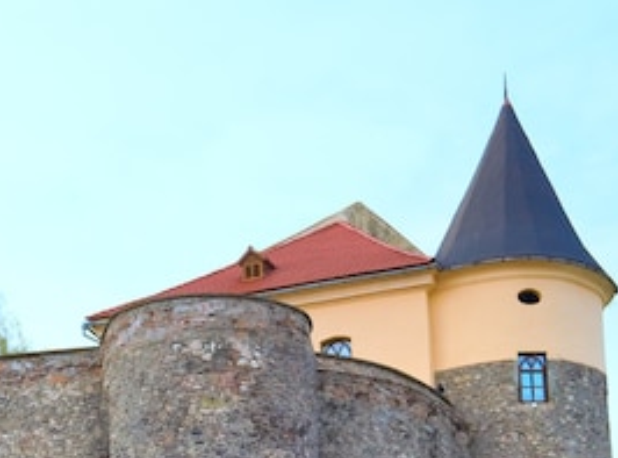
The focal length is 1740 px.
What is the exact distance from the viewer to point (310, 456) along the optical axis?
100 ft

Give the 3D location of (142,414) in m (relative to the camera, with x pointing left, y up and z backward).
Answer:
(2.85, -3.20, -29.81)

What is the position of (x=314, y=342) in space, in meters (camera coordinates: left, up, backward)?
(-0.12, -2.48, -38.06)

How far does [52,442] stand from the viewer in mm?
31865

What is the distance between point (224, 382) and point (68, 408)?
13.2 ft

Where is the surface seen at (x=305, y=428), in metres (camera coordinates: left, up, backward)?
(0.06, -3.49, -30.44)

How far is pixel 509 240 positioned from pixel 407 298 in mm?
2519

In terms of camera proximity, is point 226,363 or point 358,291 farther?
point 358,291

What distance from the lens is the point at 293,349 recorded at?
30688 mm

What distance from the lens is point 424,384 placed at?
3536cm

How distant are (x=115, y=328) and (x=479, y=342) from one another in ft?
30.4

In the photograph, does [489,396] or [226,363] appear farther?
[489,396]

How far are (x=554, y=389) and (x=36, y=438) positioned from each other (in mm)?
11360

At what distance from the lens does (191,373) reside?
29.7 metres

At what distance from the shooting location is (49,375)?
3242 centimetres

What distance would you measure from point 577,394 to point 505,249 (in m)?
3.39

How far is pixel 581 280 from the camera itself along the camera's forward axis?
125 feet

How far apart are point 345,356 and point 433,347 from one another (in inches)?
123

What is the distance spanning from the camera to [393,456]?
1319 inches

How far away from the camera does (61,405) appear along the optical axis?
1266 inches
